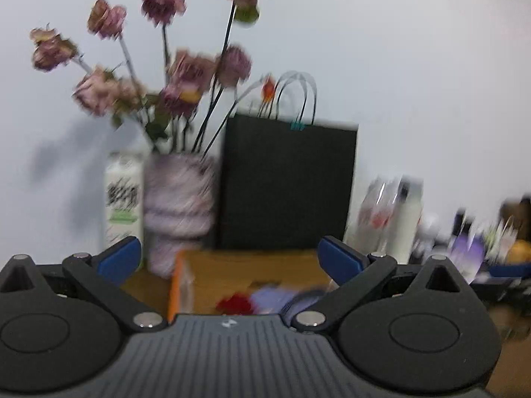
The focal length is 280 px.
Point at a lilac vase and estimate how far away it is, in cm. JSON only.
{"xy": [177, 181], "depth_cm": 47.5}
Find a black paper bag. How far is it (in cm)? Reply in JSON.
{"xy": [285, 185], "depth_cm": 52.0}
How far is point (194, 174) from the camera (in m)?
0.483
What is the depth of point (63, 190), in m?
0.578
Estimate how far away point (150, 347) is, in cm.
4.8
